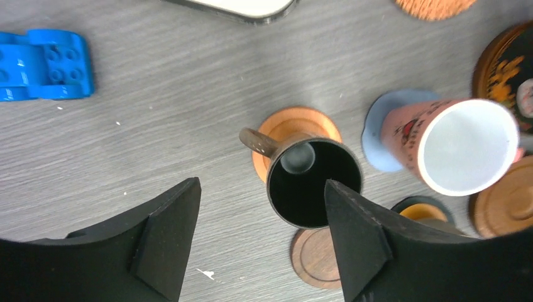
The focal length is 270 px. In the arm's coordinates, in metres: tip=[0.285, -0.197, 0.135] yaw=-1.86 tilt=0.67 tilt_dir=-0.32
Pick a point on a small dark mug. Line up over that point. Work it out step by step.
Small dark mug: pixel (312, 160)
Going straight down, the gripper lands at: (258, 144)
Gap right in the picture ≈ 0.052 m
Gap up in the picture ≈ -0.013 m
Picture right, in the arm's axes = (cos(yaw), sin(yaw)) = (cos(-1.86), sin(-1.86)) = (-0.285, -0.958)
Picture up, in the arm's axes = (-sin(yaw), cos(yaw)) = (0.958, -0.285)
Move = gap right × picture right + gap up × picture up = 0.052 × (-0.285, -0.958) + (-0.013) × (0.958, -0.285) = (-0.027, -0.046) m
Target = tip + move = (0.285, -0.197) + (-0.027, -0.046) = (0.258, -0.243) m
Distance to move = √((-0.027)² + (-0.046)²) = 0.053 m
Lined up before the move (within 0.02 m)? 0.053 ≥ 0.02, so no
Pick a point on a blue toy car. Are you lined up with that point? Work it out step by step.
Blue toy car: pixel (45, 59)
Going straight down, the gripper lands at: (258, 144)
Gap right in the picture ≈ -0.182 m
Gap up in the picture ≈ 0.077 m
Picture right, in the arm's axes = (cos(yaw), sin(yaw)) = (cos(-1.86), sin(-1.86)) = (-0.285, -0.958)
Picture up, in the arm's axes = (-sin(yaw), cos(yaw)) = (0.958, -0.285)
Move = gap right × picture right + gap up × picture up = -0.182 × (-0.285, -0.958) + 0.077 × (0.958, -0.285) = (0.126, 0.152) m
Target = tip + move = (0.285, -0.197) + (0.126, 0.152) = (0.411, -0.045) m
Distance to move = √(0.126² + 0.152²) = 0.197 m
Lined up (within 0.02 m)? 0.197 ≥ 0.02, so no
